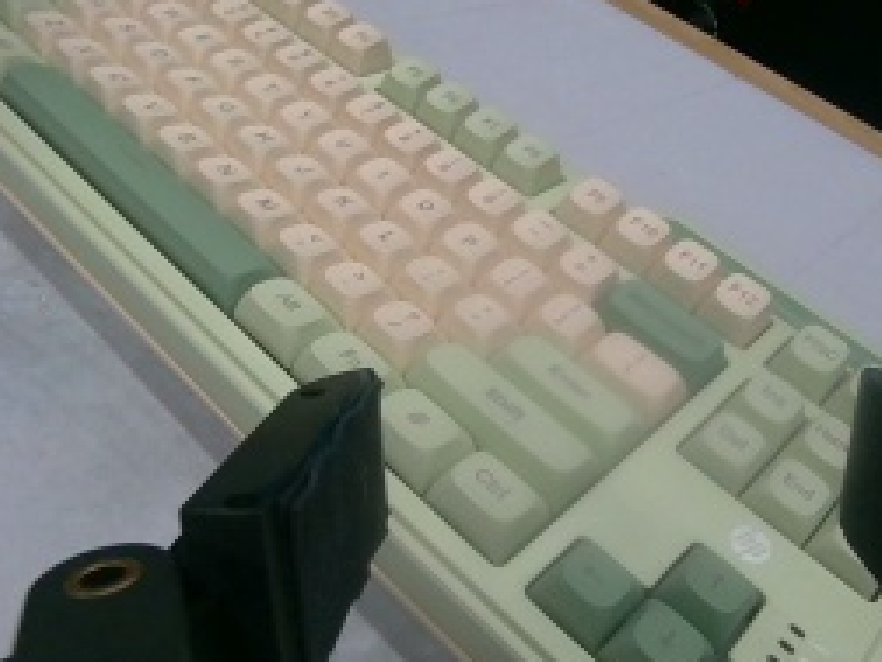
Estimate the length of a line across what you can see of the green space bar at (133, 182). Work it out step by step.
Physical size ≈ 1.7 cm
Opposite edges: (112, 205), (155, 160)
Size in pixels = √((155 - 112)² + (205 - 160)²) = 62 px
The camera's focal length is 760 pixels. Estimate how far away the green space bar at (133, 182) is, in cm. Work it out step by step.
Depth = focal length · physical size / size in pixels = 760 · 1.7 / 62 = 20.8 cm
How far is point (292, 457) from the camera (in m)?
0.077
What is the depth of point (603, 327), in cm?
21.1
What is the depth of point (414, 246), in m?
0.213
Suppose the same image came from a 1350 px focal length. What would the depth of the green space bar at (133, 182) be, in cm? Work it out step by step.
Depth = focal length · physical size / size in pixels = 1350 · 1.7 / 62 = 37.0 cm
